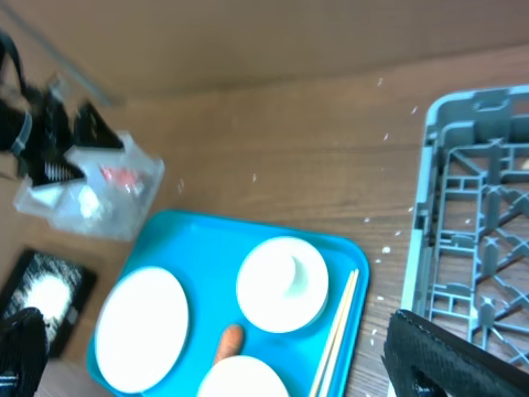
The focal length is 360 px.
- gripper lateral delta to the grey dish rack @ (488, 260) (mm): 282 to the right
- jaw tips to the grey dish rack @ (488, 260) forward along the tool axis (mm): 237
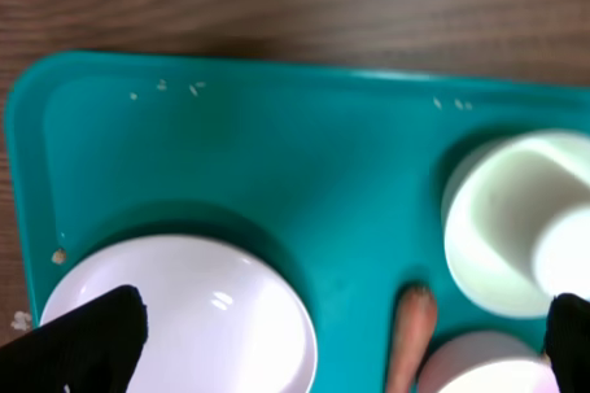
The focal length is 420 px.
- gripper lateral delta to the teal tray @ (289, 161) (mm): 38 to the left
- jaw tips to the teal tray @ (289, 161) forward along the tool axis (mm): 178
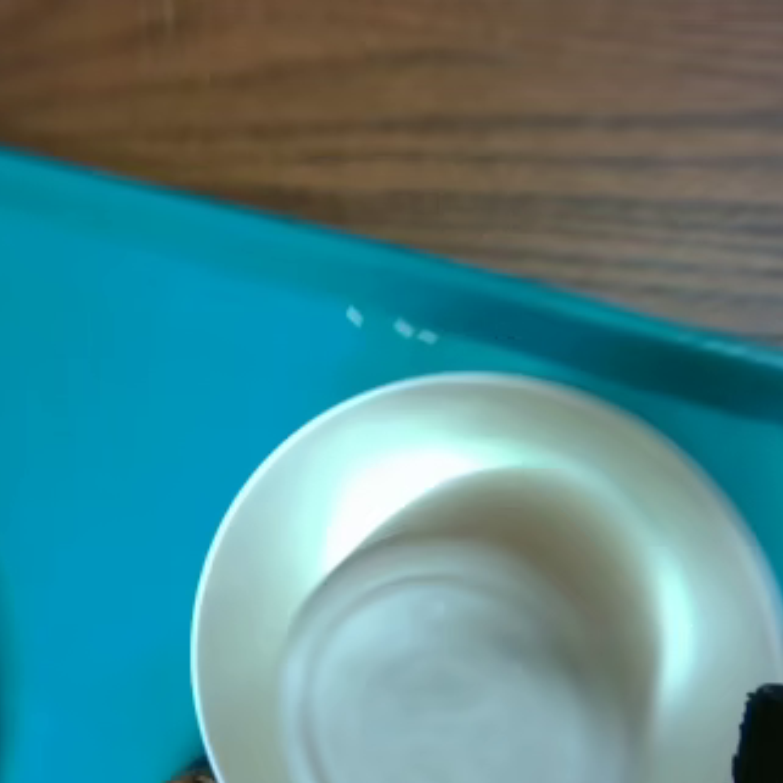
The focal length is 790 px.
- gripper lateral delta to the teal tray @ (15, 332) (mm): 110 to the left
- jaw tips to the plate @ (493, 462) forward along the tool axis (mm): 70
